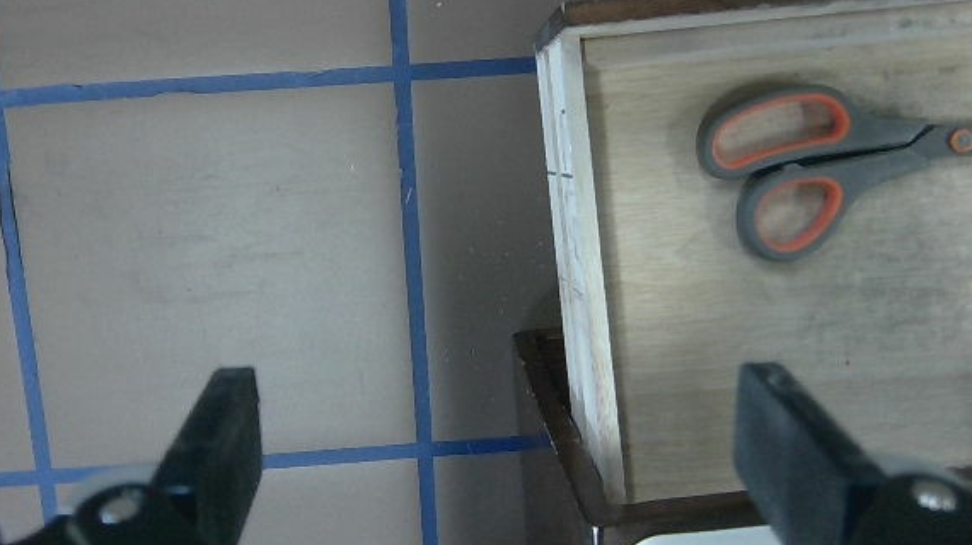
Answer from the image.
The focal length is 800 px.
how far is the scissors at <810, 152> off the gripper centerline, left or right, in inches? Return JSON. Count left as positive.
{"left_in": -6}
